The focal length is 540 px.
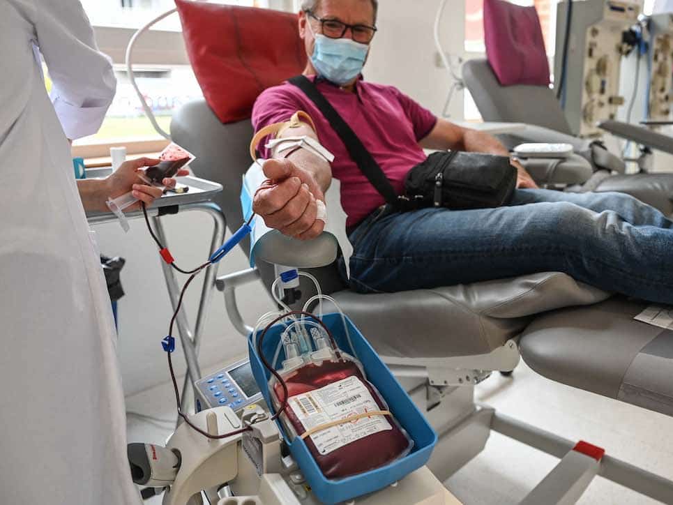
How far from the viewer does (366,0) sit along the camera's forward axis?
4.78 ft

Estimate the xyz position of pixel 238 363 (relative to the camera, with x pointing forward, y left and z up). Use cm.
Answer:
(95, 17, -20)

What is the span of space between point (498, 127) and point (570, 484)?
1.30 m

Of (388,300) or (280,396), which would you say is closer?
(280,396)

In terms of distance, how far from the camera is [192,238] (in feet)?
6.44

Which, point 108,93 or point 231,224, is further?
point 231,224

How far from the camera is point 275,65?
1.59 metres

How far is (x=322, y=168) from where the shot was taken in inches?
39.6

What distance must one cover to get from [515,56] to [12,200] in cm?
246

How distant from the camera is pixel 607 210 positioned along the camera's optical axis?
107 centimetres

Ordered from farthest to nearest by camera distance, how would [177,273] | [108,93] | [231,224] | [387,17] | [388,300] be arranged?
[387,17] > [177,273] > [231,224] > [388,300] > [108,93]

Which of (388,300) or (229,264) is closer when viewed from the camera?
(388,300)

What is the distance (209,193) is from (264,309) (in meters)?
1.19

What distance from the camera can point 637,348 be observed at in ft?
2.62

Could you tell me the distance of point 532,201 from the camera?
4.39ft

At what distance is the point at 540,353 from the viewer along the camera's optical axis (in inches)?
33.5

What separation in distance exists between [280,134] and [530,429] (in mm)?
982

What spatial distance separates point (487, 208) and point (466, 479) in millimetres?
761

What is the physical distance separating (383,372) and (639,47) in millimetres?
4050

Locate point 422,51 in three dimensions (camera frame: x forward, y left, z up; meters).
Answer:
(2.75, -0.44, 1.03)

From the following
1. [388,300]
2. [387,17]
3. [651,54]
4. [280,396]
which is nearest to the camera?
[280,396]

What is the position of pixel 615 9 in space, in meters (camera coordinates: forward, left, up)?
(3.25, -1.69, 1.47)

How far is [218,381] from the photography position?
92cm
